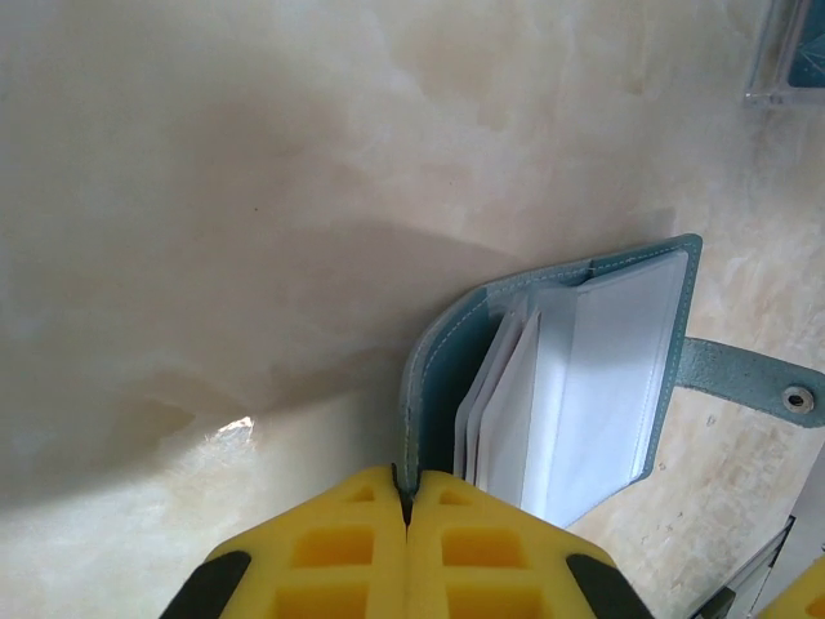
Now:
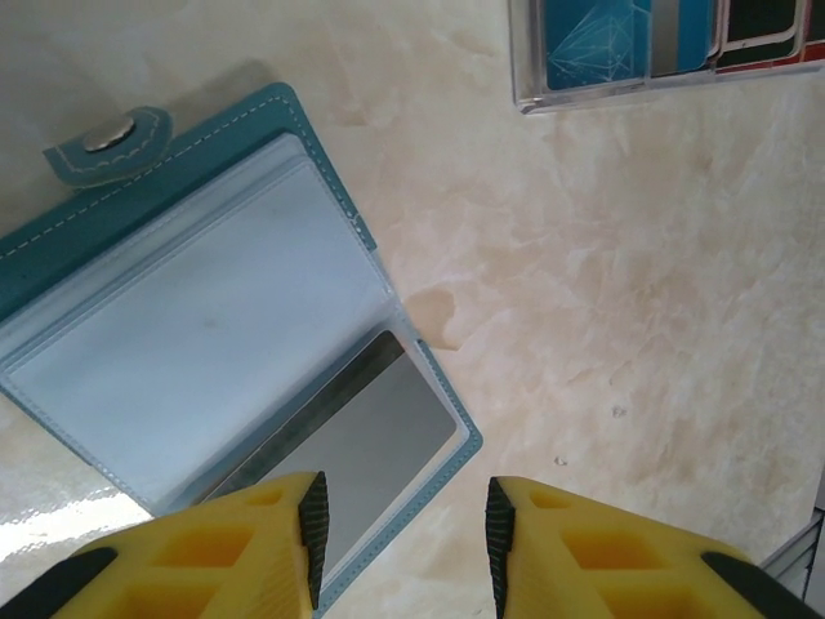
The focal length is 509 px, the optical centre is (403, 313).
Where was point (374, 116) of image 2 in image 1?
[650, 86]
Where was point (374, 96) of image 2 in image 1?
[657, 62]
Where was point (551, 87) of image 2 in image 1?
[790, 82]
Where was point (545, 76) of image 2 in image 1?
[787, 69]
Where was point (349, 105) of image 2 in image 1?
[637, 68]
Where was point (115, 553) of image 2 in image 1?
on the gripper
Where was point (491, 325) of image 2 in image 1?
hidden
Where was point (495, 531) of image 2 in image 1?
on the gripper
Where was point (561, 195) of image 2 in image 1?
[744, 199]
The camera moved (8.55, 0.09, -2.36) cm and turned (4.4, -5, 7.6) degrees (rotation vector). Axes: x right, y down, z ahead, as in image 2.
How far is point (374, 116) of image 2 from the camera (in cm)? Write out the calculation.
Same point in image 1: (650, 86)
Lens distortion: small
Without the rotation = (650, 86) rotated by (-4.4, 5, -7.6) degrees = (667, 89)
Disparity in x = 667 - 374 = 293 px
Pixels from centre = 667 - 403 = 264 px
Depth = (focal length * move right - pixels from centre * move ahead) / disparity = (509 * 8.55 - 264 * (-2.36)) / 293 = (4351.95 - (-623.04)) / 293 = 4974.99 / 293 = 17.0 cm
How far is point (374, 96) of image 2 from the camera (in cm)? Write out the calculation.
Same point in image 1: (657, 62)
Lens distortion: small
Without the rotation = (657, 62) rotated by (-4.4, 5, -7.6) degrees = (670, 65)
Disparity in x = 670 - 374 = 296 px
Pixels from centre = 670 - 403 = 267 px
Depth = (focal length * move right - pixels from centre * move ahead) / disparity = (509 * 8.55 - 267 * (-2.36)) / 296 = (4351.95 - (-630.12)) / 296 = 4982.07 / 296 = 16.8 cm
